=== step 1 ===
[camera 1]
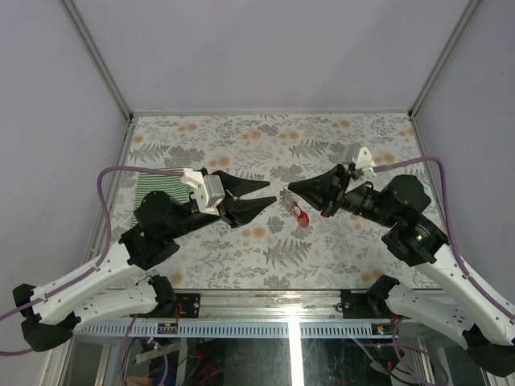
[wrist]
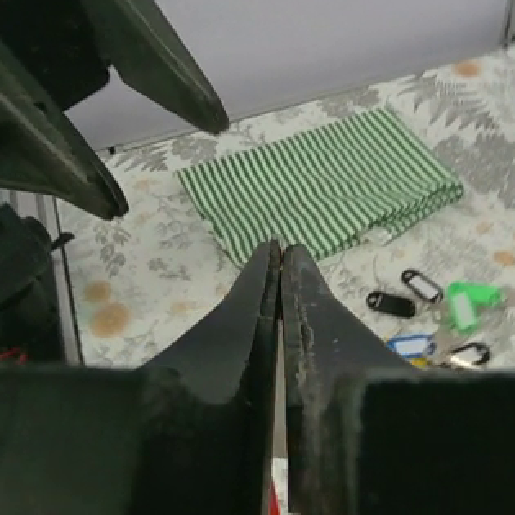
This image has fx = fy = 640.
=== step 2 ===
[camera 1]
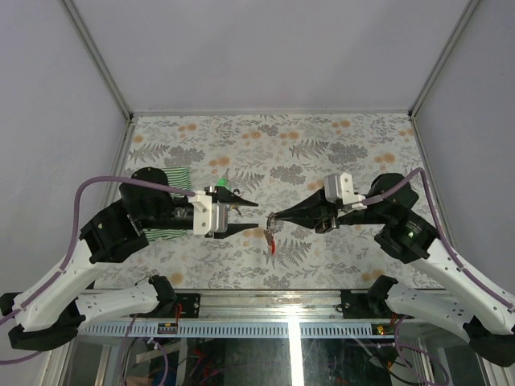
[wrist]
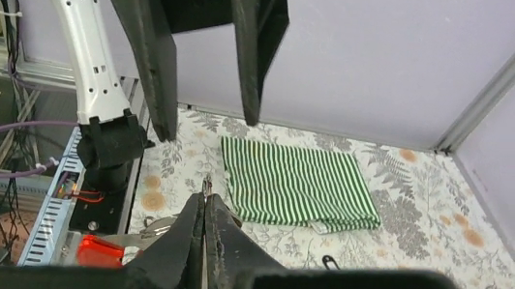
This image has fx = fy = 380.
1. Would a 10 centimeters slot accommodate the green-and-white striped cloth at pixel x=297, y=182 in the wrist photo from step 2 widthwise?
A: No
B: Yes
A
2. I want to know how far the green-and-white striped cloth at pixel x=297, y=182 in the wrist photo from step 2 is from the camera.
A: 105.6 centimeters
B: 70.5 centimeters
B
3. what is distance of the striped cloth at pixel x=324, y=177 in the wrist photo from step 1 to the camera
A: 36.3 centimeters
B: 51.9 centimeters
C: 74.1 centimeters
C
